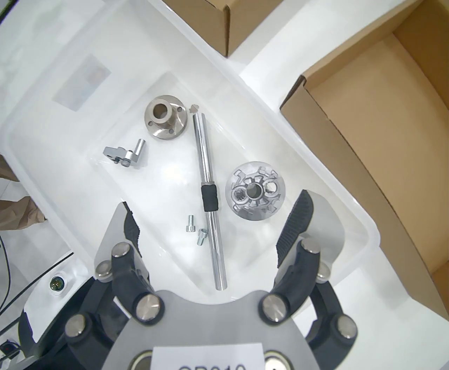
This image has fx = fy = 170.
Interpolating halfway from the round flange seen at <166, 116> toward the round toothed gear hub seen at <254, 188>, is the new point to the right or left of where you started?
Answer:
right
If the round flange seen at <166, 116> and the round toothed gear hub seen at <254, 188> traded places, would the round toothed gear hub seen at <254, 188> then be on the left or right of the round flange seen at <166, 116> in the photo?
Answer:
left
